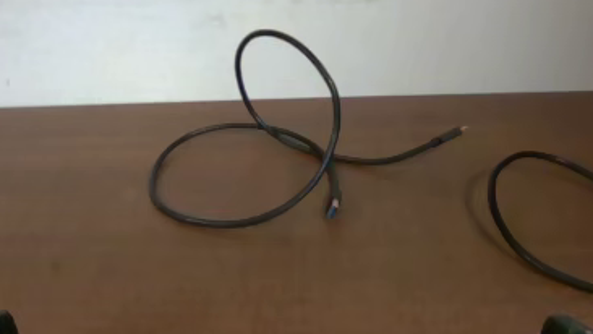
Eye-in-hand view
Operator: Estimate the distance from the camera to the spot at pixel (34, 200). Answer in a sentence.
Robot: Along the camera's viewing axis, the spot at pixel (34, 200) is 45.7 cm out.
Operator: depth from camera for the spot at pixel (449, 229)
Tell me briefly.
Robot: The spot at pixel (449, 229) sits 40.5 cm from the camera.
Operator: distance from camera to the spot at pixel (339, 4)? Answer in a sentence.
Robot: The camera sees the spot at pixel (339, 4) at a depth of 56.9 cm.
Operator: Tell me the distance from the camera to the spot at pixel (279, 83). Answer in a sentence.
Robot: The spot at pixel (279, 83) has a depth from the camera of 61.7 cm.
